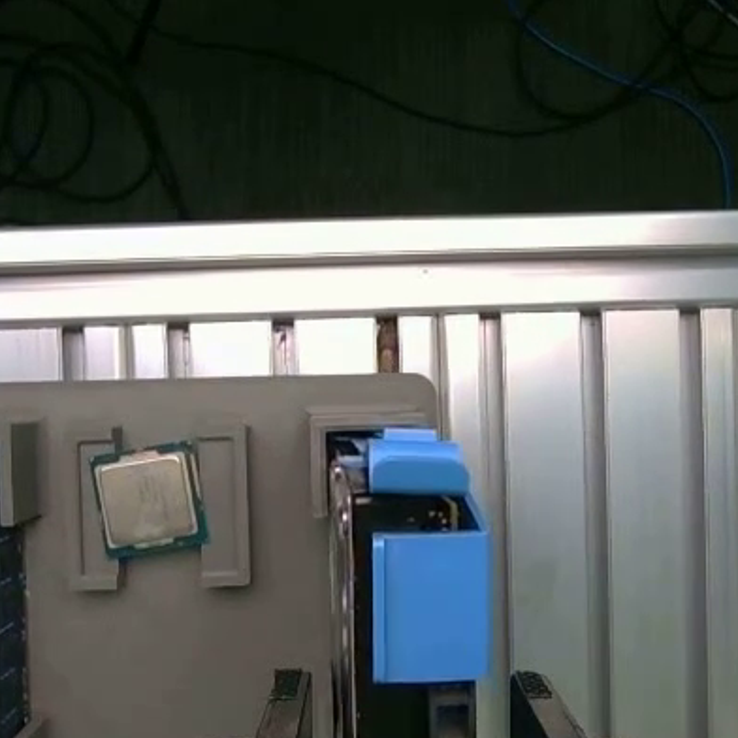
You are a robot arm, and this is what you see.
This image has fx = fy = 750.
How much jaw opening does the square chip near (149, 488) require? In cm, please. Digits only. 3.6
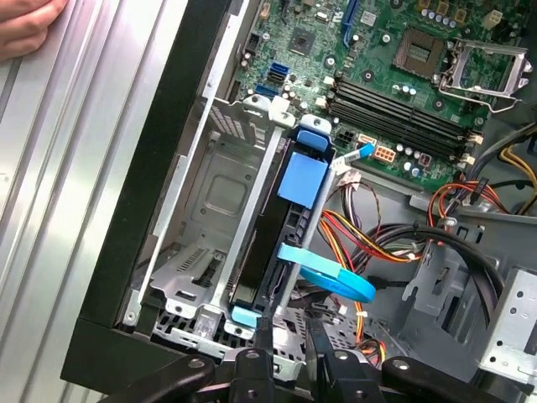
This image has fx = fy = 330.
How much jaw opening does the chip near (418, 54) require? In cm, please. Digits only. 4.2
